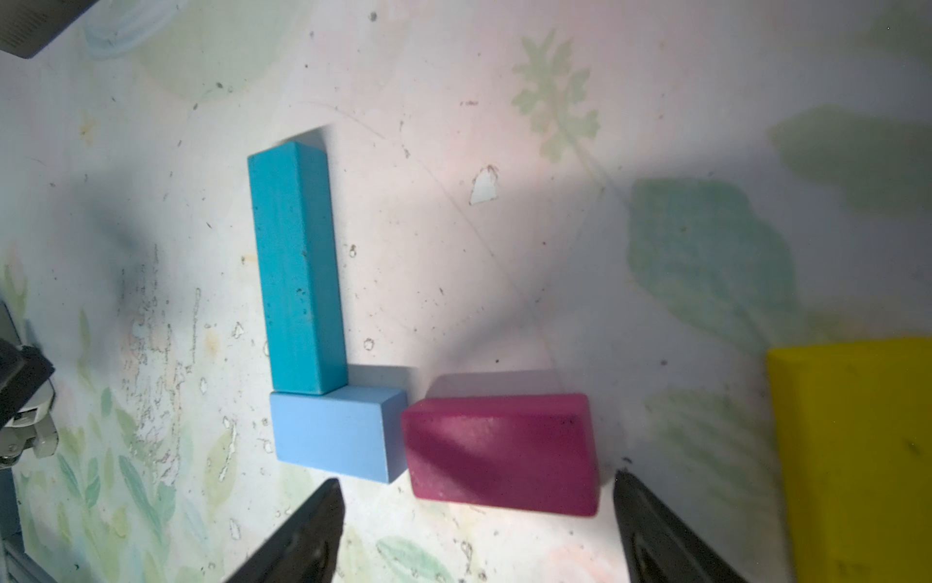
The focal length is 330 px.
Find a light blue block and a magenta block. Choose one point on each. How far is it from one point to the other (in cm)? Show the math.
Light blue block: pixel (289, 179), depth ~ 12.0 cm
Magenta block: pixel (506, 452), depth ~ 9.5 cm
Gap across the image ~ 11.2 cm
Depth gap = 12.0 - 9.5 = 2.5 cm
Straight-line distance = sqrt(gap across the image**2 + depth gap**2) = sqrt(11.2**2 + 2.5**2) = 11.5 cm
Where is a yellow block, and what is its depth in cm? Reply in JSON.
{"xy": [852, 393], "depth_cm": 6.4}
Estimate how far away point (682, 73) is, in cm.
8.2
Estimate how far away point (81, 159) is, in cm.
22.7
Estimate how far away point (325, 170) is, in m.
0.13
